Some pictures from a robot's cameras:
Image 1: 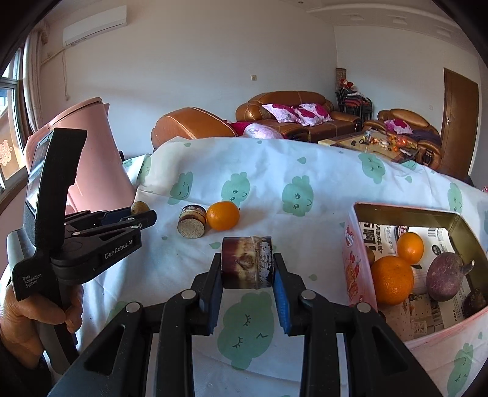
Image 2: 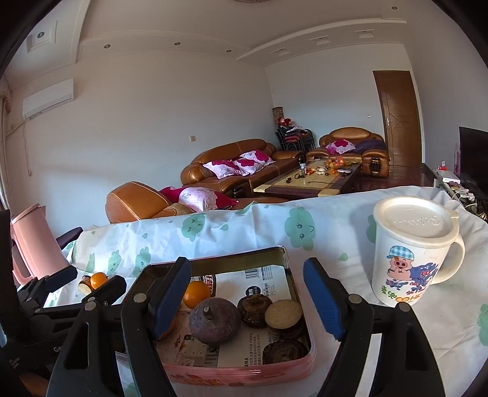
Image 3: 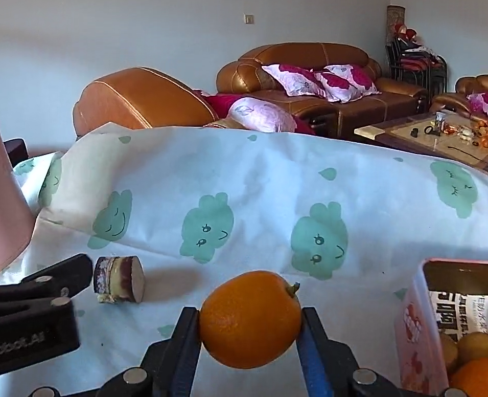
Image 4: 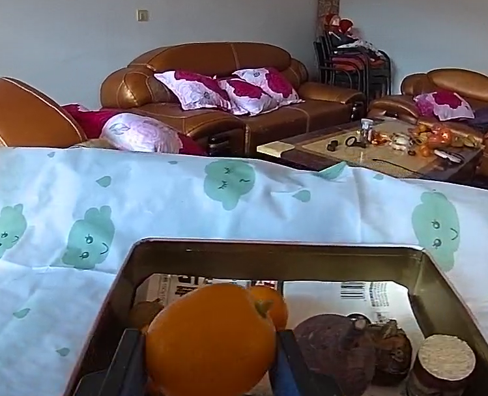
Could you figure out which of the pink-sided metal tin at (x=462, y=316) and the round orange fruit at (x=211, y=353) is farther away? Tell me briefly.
It would be the pink-sided metal tin.
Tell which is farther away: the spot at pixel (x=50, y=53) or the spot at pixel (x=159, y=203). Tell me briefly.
The spot at pixel (x=50, y=53) is the farther one.
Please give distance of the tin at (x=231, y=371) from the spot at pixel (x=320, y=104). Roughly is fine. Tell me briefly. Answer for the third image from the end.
~453 cm
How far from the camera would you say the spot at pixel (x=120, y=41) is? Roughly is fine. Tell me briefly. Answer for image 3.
Around 194 cm.
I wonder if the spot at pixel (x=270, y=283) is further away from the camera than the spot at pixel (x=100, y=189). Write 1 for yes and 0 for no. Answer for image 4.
0
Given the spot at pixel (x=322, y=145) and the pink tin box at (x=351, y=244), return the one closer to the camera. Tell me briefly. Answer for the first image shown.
Pretty sure it's the pink tin box at (x=351, y=244).
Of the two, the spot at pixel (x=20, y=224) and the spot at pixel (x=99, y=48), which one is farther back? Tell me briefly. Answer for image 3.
The spot at pixel (x=99, y=48) is the more distant one.
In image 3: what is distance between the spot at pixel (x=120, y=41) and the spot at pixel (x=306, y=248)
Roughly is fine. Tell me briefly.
Around 228 cm.
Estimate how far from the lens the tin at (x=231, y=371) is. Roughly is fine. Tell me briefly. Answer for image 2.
9 cm from the camera.
